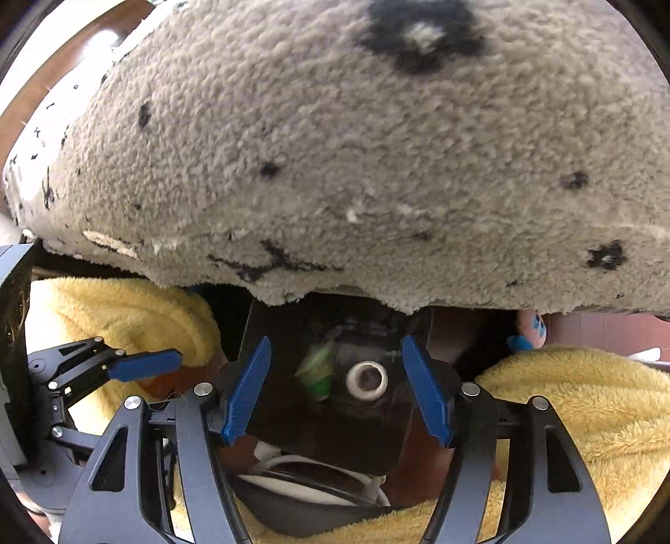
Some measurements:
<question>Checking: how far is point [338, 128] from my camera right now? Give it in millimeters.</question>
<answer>Somewhere near 64 mm.</answer>
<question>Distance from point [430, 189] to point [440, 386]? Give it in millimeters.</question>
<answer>Roughly 65 mm.</answer>
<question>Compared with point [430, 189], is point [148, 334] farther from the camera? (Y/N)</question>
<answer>Y</answer>
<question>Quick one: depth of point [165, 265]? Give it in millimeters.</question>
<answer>The camera is 204 mm from point [165, 265].</answer>
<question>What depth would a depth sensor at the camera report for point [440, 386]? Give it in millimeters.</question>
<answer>The depth is 77 mm.</answer>
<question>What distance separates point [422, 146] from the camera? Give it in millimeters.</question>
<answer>Maybe 62 mm.</answer>
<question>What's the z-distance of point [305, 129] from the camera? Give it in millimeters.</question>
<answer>Maybe 66 mm.</answer>
